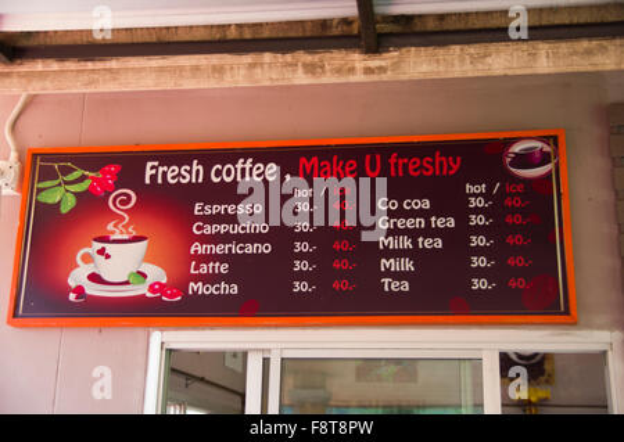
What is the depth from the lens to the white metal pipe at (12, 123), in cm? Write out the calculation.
Opposite edges: (23, 93), (9, 160)
Physical size across the line of sight: about 39.4 cm
Size in pixels = sqrt((23 - 9)^2 + (160 - 93)^2) = 68 px
Focal length: about 780 px
Depth = focal length * physical size / size in pixels = 780 * 39.4 / 68 = 451.9 cm
